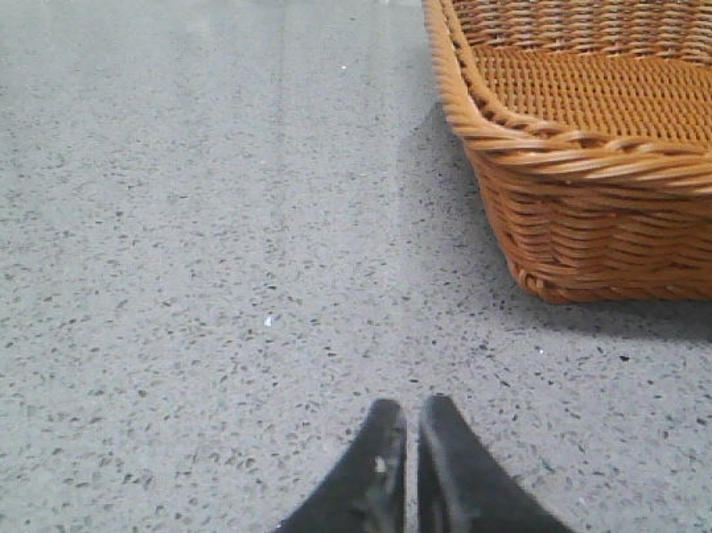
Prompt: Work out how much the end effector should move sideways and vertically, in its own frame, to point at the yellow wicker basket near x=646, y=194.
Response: 6.4 cm to the right; 3.5 cm up.

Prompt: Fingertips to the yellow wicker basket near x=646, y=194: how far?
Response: Approximately 10.3 cm.

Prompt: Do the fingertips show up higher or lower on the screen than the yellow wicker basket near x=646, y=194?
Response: Lower.

